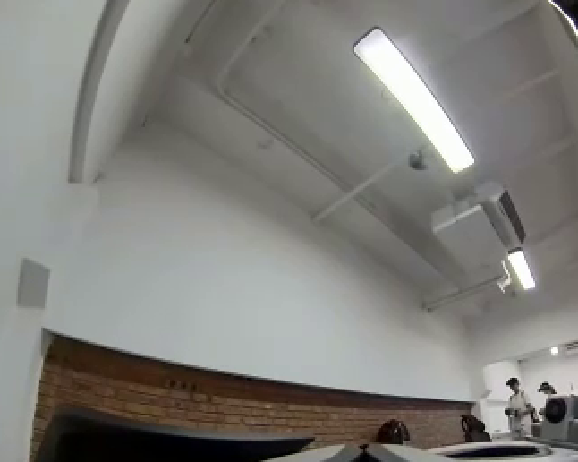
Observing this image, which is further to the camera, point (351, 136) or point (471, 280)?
point (471, 280)

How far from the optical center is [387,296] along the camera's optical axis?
3284 millimetres

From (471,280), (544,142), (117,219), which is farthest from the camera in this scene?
(471,280)

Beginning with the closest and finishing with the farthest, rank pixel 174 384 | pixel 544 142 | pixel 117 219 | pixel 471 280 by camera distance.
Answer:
pixel 174 384, pixel 117 219, pixel 544 142, pixel 471 280

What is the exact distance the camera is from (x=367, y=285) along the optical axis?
3.141 meters

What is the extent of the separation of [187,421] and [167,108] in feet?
8.008

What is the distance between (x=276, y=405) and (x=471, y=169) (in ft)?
9.987

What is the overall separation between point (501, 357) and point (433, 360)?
1820 millimetres

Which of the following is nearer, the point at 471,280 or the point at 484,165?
the point at 484,165

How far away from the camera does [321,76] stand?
227.0 cm

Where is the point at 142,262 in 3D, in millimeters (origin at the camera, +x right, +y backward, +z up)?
(-978, -1786, -166)

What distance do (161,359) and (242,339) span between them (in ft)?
1.929

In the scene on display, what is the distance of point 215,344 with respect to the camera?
1.786 m

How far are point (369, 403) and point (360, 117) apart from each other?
2.884 metres

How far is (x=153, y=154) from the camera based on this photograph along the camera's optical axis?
2.247 meters

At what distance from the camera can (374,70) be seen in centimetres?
167.7

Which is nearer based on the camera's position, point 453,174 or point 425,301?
point 453,174

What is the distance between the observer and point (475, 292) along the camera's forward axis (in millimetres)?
3281

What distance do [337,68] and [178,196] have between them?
1.613 m

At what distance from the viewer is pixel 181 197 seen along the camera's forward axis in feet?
7.293

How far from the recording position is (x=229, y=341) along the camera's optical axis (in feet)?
6.081

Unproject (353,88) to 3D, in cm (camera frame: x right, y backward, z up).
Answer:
(49.3, -228.9, 125.2)

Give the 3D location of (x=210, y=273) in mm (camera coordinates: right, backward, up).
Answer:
(-592, -2045, -295)
